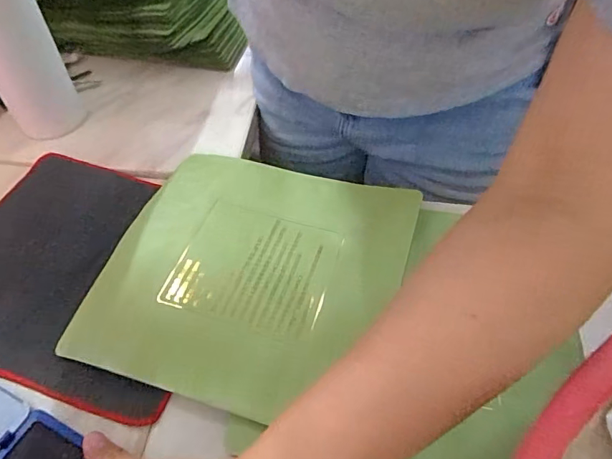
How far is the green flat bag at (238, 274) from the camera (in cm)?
37.8
